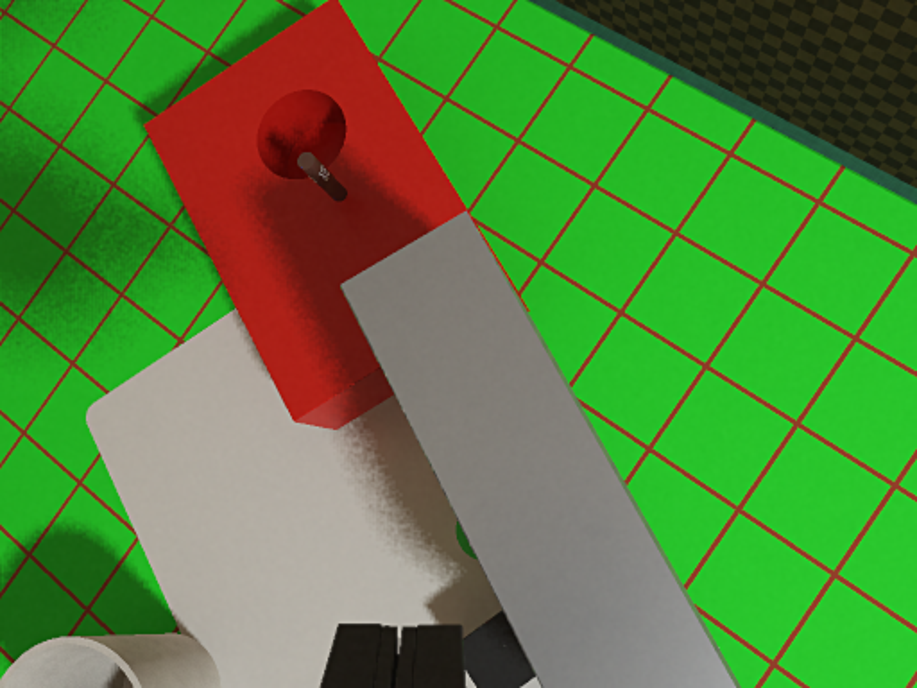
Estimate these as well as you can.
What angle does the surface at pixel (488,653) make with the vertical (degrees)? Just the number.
90

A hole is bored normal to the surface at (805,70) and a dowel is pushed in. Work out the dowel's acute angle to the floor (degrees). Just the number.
0

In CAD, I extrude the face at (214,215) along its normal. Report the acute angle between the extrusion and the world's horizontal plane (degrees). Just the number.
90

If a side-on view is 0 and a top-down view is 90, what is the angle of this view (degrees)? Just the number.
74

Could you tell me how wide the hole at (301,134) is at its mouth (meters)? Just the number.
0.05

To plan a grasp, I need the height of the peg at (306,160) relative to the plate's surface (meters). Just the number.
0.04

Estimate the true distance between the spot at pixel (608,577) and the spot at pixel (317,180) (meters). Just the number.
0.21

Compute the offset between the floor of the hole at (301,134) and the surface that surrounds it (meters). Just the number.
0.04

